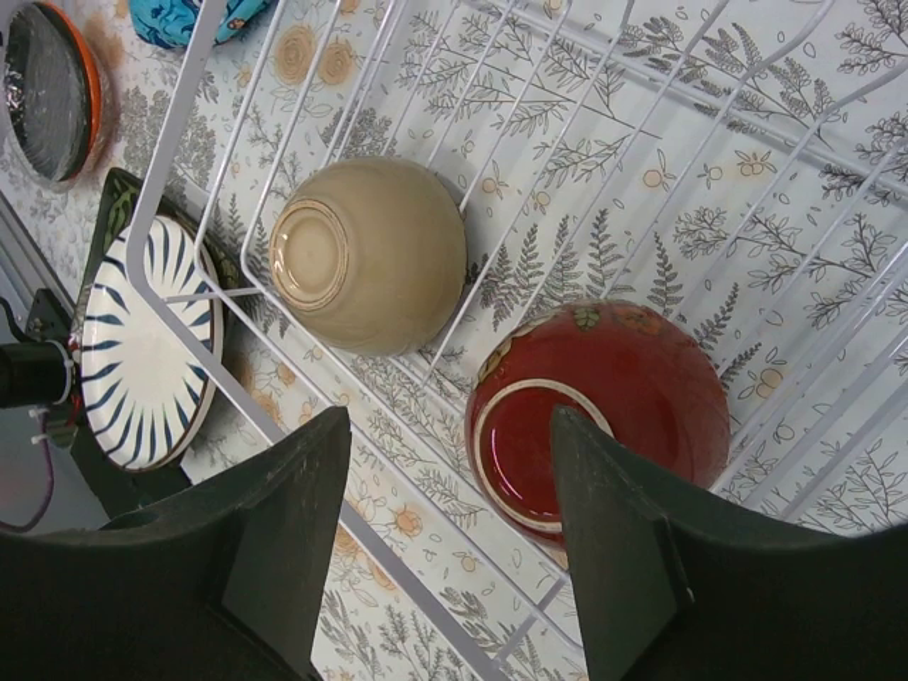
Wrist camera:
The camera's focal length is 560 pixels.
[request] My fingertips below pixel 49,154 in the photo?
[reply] Yep.
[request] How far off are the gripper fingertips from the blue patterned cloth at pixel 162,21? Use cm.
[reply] Distance from the claw tips to the blue patterned cloth is estimated at 42.8 cm.
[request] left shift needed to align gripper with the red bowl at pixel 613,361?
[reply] Nope.
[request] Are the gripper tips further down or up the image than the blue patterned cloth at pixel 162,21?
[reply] The gripper tips are further down in the image.
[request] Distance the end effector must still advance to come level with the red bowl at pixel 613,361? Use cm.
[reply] Only counting the approach direction, the red bowl at pixel 613,361 is forward of the fingertip plane by 4.9 cm.
